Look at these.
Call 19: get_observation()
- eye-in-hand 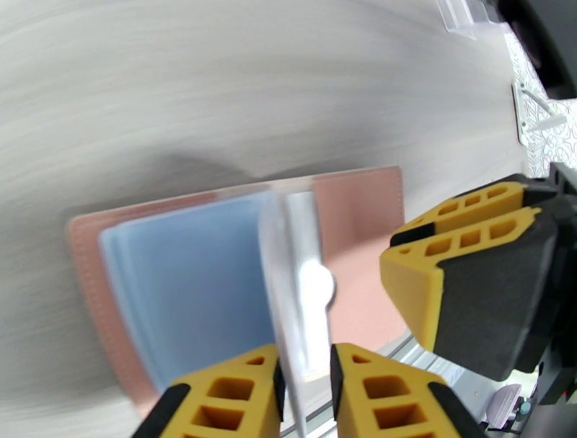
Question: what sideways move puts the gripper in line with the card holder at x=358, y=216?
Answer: right 0.027 m

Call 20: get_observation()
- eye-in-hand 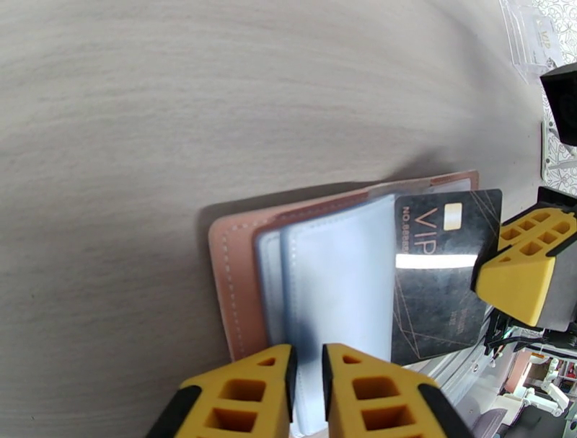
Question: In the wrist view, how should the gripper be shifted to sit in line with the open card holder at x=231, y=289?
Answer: left 0.021 m / up 0.029 m

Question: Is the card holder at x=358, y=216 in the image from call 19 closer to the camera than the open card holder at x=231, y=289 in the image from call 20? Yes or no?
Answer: no

